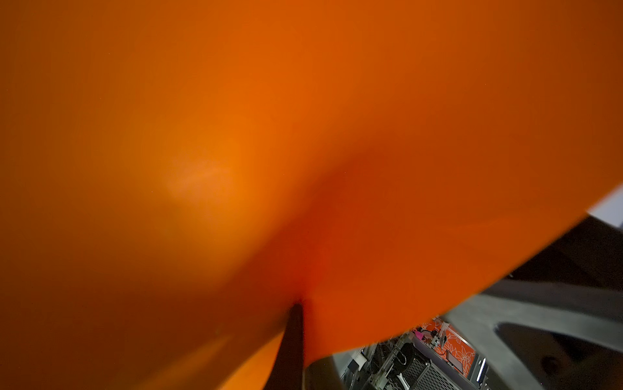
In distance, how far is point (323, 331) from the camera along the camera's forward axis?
3.06 inches

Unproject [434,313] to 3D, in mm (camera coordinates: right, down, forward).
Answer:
(41, 36, 71)

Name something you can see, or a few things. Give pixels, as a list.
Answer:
- paper [236, 135]

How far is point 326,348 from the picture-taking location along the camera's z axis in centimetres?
7.0

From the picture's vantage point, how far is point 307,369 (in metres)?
0.068

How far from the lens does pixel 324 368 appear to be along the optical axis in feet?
0.205

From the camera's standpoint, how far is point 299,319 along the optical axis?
0.081 m

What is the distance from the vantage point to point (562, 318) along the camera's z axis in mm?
64

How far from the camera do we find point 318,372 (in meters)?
0.061

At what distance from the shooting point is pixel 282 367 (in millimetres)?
64
